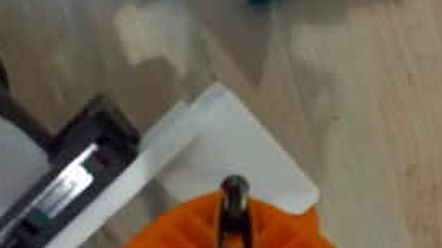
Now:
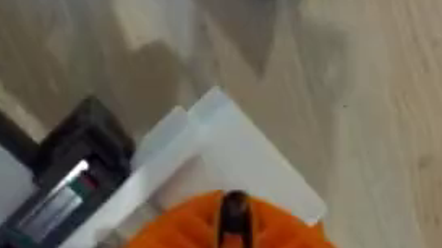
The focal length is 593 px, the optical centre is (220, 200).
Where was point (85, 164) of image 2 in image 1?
[95, 146]
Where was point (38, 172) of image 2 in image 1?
[52, 154]
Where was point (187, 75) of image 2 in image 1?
[185, 88]
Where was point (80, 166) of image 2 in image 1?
[90, 147]
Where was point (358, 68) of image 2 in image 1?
[347, 82]
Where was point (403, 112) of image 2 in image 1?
[390, 123]
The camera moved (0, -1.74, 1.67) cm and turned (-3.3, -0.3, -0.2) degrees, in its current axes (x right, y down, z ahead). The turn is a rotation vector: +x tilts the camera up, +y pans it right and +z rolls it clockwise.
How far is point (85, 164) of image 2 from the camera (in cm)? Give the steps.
In image 1: (95, 146)
Lens distortion: small
Without the rotation = (95, 146) rotated by (3.3, 0.3, 0.2) degrees = (98, 111)
Parallax in y = 111 - 164 = -53 px
Pixels from centre = 111 - 200 = -89 px
Depth = (focal length × move down - pixels from centre × move ahead) / parallax = (593 × (-1.74) - (-89) × 1.67) / (-53) = (-1031.82 - (-148.63)) / (-53) = -883.19 / (-53) = 16.7 cm
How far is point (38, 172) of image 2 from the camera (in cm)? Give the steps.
In image 1: (52, 154)
Lens distortion: small
Without the rotation = (52, 154) rotated by (3.3, 0.3, 0.2) degrees = (55, 119)
Parallax in y = 119 - 172 = -53 px
Pixels from centre = 119 - 200 = -81 px
Depth = (focal length × move down - pixels from centre × move ahead) / parallax = (593 × (-1.74) - (-81) × 1.67) / (-53) = (-1031.82 - (-135.27)) / (-53) = -896.55 / (-53) = 16.9 cm
